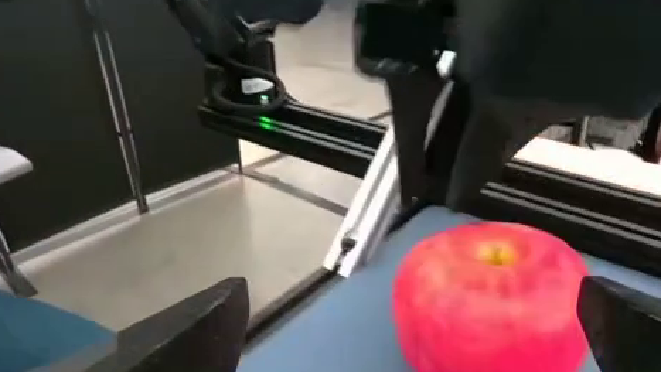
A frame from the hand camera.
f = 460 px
Query: Along the gripper's pointing direction, how far is the fingertip plane from the red apple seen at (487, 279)? Answer in mm.
Result: 39
Query: How far do I shift left or right to line up with the red apple? Answer in mm.
Result: right 29
